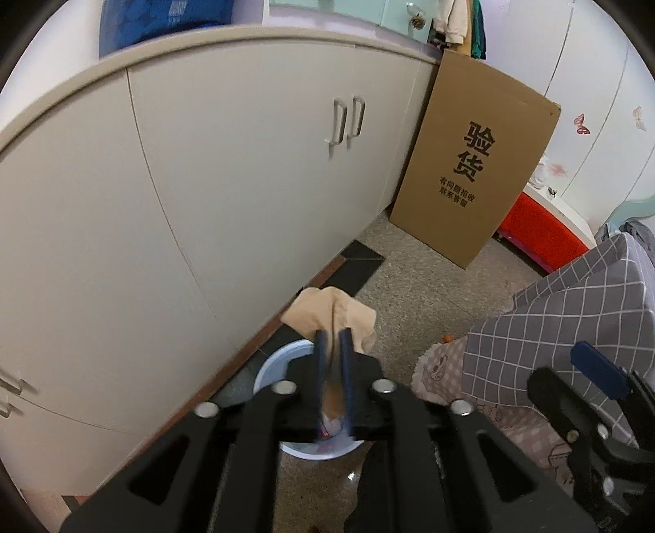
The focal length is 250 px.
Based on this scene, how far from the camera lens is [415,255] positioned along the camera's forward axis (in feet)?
3.441

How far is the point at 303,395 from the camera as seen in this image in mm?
76

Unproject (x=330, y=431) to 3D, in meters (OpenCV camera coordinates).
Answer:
(0.002, 0.407, 0.562)

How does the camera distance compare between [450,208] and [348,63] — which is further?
[450,208]

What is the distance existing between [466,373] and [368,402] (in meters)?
0.433

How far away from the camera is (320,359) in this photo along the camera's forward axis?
0.316ft

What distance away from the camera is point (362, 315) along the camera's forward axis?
0.461ft

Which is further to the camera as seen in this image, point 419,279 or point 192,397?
point 419,279

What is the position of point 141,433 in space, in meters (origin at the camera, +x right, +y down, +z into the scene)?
(-0.488, 0.411, 0.412)

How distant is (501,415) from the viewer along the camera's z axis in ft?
0.985

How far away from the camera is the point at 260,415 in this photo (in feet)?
0.202

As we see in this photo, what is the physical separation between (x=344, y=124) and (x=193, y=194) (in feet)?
1.033

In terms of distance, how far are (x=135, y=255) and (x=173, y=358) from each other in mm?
273

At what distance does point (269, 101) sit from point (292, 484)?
33.38 inches

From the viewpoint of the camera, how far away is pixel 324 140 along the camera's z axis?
0.443 m

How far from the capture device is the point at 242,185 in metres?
0.351

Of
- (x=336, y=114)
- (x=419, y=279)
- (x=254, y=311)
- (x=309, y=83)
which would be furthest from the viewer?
(x=419, y=279)

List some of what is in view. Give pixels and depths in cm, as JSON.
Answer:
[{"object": "tan cloth", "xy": [327, 311], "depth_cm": 13.0}, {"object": "long beige cabinet", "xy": [204, 184], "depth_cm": 28.8}, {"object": "pale blue bin", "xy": [269, 369], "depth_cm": 47.2}]
